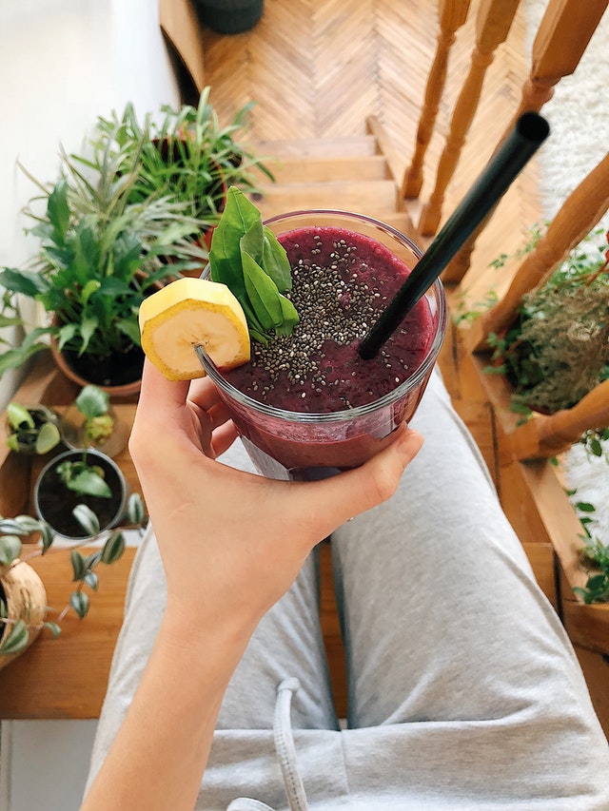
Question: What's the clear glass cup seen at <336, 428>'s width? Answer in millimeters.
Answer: The clear glass cup seen at <336, 428>: about 85 millimeters.

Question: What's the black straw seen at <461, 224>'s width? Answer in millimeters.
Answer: The black straw seen at <461, 224>: about 8 millimeters.

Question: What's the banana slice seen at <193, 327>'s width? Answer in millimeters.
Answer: The banana slice seen at <193, 327>: about 36 millimeters.

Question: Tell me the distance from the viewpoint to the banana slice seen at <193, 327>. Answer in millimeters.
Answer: Close to 286 millimeters.

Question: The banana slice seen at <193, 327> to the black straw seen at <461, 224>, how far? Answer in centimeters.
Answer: About 9.5 centimeters.

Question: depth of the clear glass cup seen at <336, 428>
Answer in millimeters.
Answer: Estimated at 304 millimeters.

